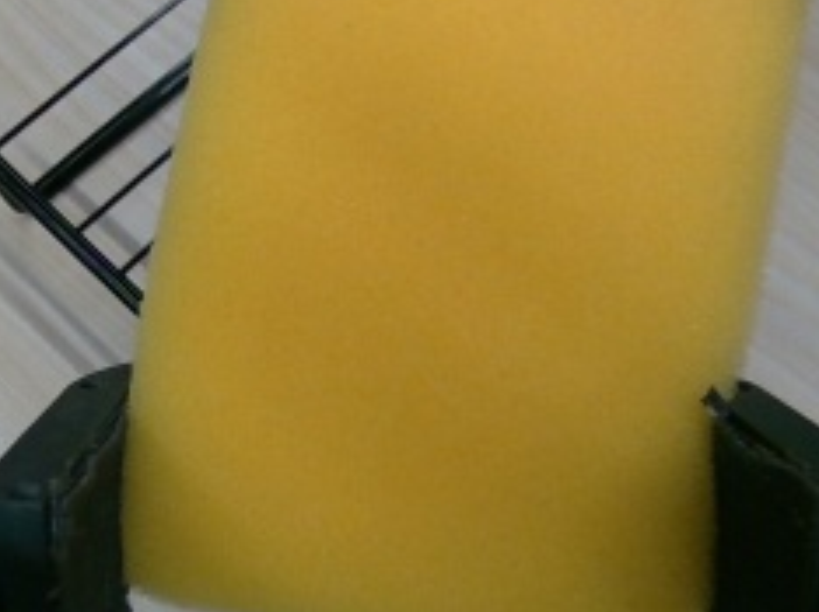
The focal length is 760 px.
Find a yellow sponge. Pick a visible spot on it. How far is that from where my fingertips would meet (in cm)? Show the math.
Where the fingertips would meet: pixel (395, 407), depth ≈ 11.2 cm
Yellow sponge: pixel (456, 281), depth ≈ 8.7 cm
Ahead = object depth − fingertip depth = 8.7 − 11.2 = -2.5 cm
Right of the fingertips ≈ 0.5 cm
Down from the fingertips ≈ -1.6 cm
Total distance = √(ahead² + right² + down²) = √((-2.5)² + 0.5² + (-1.6)²) = 3.0 cm
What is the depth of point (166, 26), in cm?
26.0
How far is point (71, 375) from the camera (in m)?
0.222
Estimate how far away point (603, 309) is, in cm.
8.6
